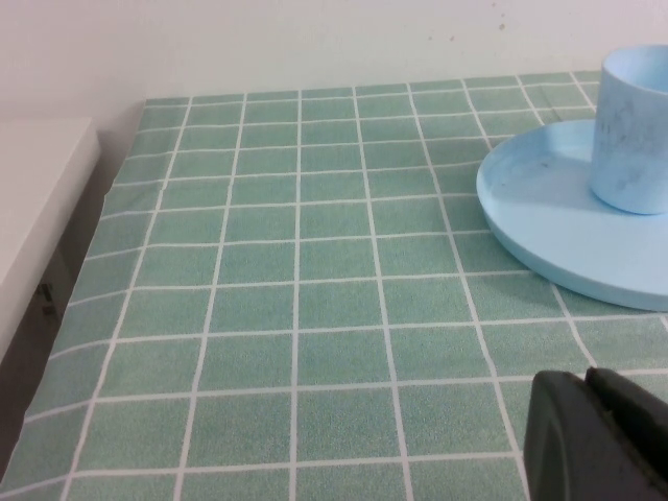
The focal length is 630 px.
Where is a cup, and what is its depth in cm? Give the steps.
Pixel: (629, 157)
Endpoints: (628, 48), (628, 211)
Size in the image = 211 − 48 = 163 px
Real size ≈ 10.1 cm
Distance = focal length × real size / size in the image = 630 × 10.1 / 163 = 39.0 cm
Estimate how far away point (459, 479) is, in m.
0.264
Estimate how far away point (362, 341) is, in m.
0.331
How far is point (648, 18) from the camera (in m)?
0.574
